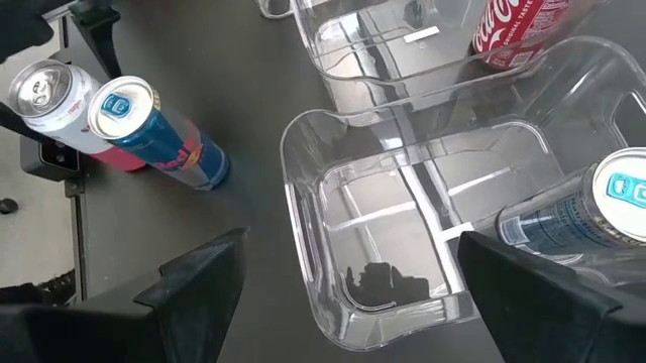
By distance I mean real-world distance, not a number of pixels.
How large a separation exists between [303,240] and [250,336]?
0.472ft

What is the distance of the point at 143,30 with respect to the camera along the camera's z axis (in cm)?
43.6

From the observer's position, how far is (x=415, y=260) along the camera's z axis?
307mm

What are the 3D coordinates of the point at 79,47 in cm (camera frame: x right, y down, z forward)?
(-33.1, -18.4, 44.0)

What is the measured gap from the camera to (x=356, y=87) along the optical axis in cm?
36.5

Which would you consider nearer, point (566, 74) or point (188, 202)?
point (566, 74)

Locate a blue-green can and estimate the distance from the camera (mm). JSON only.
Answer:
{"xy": [584, 218], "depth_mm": 181}

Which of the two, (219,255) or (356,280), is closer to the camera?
(219,255)

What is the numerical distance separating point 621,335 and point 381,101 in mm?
322

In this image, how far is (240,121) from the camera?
0.375 m

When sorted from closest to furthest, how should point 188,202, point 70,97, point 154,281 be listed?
point 154,281
point 70,97
point 188,202

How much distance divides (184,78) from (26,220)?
146.5 cm

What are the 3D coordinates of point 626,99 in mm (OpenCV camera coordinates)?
(215, -60, 232)

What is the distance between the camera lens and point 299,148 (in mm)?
270

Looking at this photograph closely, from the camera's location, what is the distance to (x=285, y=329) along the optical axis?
1.001 feet

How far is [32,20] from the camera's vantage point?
0.688 ft

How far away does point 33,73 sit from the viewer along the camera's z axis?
27.9 cm

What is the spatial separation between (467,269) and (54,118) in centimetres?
32.6
